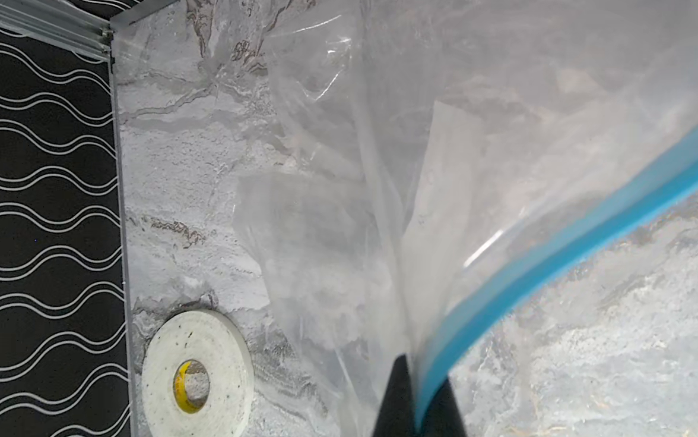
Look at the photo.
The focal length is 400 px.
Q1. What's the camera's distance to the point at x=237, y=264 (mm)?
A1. 410mm.

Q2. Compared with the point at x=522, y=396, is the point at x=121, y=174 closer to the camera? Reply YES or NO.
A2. NO

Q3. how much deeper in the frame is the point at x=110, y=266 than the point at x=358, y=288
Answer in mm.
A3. That's about 182mm.

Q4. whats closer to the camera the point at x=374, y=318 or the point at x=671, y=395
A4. The point at x=671, y=395 is closer.

